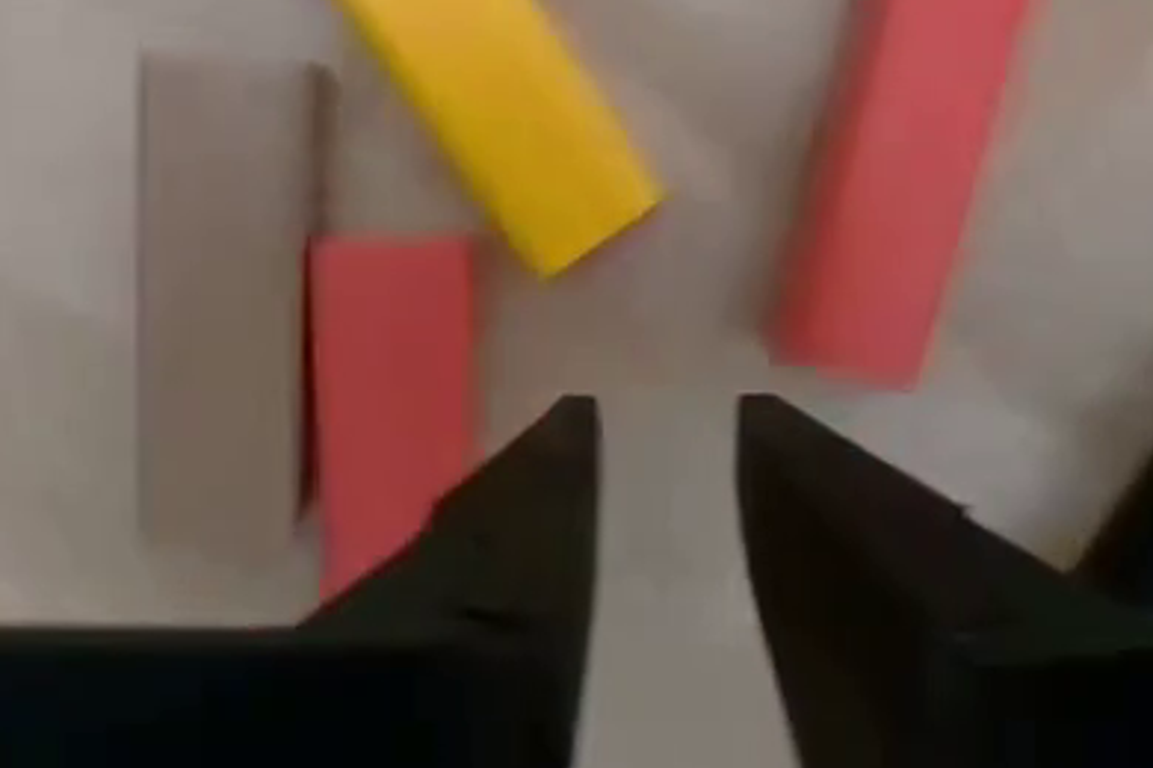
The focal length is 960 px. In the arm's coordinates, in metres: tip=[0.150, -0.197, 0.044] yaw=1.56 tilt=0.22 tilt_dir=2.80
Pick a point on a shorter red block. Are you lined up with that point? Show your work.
Shorter red block: at (391, 394)
Where the gripper would land: (629, 328)
Error right in the image ~ -0.038 m
Error up in the image ~ -0.007 m
Image right, in the arm's axes = (cos(yaw), sin(yaw)) = (cos(1.56), sin(1.56)) = (0.011, 1.000)
Image up, in the arm's axes = (-sin(yaw), cos(yaw)) = (-1.000, 0.011)
Move = error right * image right + error up * image up = -0.038 * (0.011, 1.000) + (-0.007) * (-1.000, 0.011) = (0.007, -0.038) m
Target = tip + move = (0.150, -0.197) + (0.007, -0.038) = (0.157, -0.235) m
Distance to move = sqrt(0.007**2 + (-0.038)**2) = 0.039 m
Lined up (within 0.02 m)? 0.039 >= 0.02, so no
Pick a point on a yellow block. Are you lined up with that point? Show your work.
Yellow block: at (453, 16)
Where the gripper would land: (629, 328)
Error right in the image ~ -0.028 m
Error up in the image ~ 0.049 m
Image right, in the arm's axes = (cos(yaw), sin(yaw)) = (cos(1.56), sin(1.56)) = (0.011, 1.000)
Image up, in the arm's axes = (-sin(yaw), cos(yaw)) = (-1.000, 0.011)
Move = error right * image right + error up * image up = -0.028 * (0.011, 1.000) + 0.049 * (-1.000, 0.011) = (-0.049, -0.027) m
Target = tip + move = (0.150, -0.197) + (-0.049, -0.027) = (0.101, -0.224) m
Distance to move = sqrt((-0.049)**2 + (-0.027)**2) = 0.056 m
Lined up (within 0.02 m)? 0.056 >= 0.02, so no
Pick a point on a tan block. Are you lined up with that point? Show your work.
Tan block: at (229, 290)
Where the gripper would land: (629, 328)
Error right in the image ~ -0.062 m
Error up in the image ~ 0.009 m
Image right, in the arm's axes = (cos(yaw), sin(yaw)) = (cos(1.56), sin(1.56)) = (0.011, 1.000)
Image up, in the arm's axes = (-sin(yaw), cos(yaw)) = (-1.000, 0.011)
Move = error right * image right + error up * image up = -0.062 * (0.011, 1.000) + 0.009 * (-1.000, 0.011) = (-0.010, -0.062) m
Target = tip + move = (0.150, -0.197) + (-0.010, -0.062) = (0.140, -0.259) m
Distance to move = sqrt((-0.010)**2 + (-0.062)**2) = 0.063 m
Lined up (within 0.02 m)? 0.063 >= 0.02, so no
